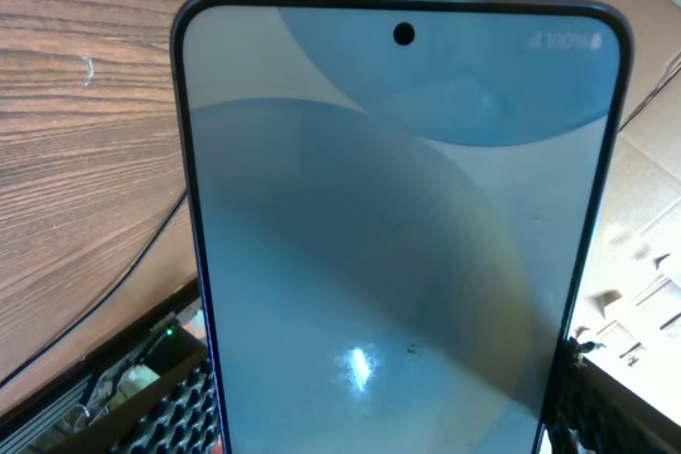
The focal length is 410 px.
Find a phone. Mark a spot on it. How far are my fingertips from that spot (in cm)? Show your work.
Where the fingertips would meet: pixel (364, 372), depth ≈ 9.5 cm
Phone: pixel (399, 124), depth ≈ 7.1 cm
Ahead = object depth - fingertip depth = 7.1 - 9.5 = -2.4 cm
Right of the fingertips ≈ 0.6 cm
Down from the fingertips ≈ -5.2 cm
Straight-line distance = √(ahead² + right² + down²) = √((-2.4)² + 0.6² + (-5.2)²) = 5.8 cm
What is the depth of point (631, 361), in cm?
97.0
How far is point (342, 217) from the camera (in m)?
0.078
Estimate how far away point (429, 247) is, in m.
0.080
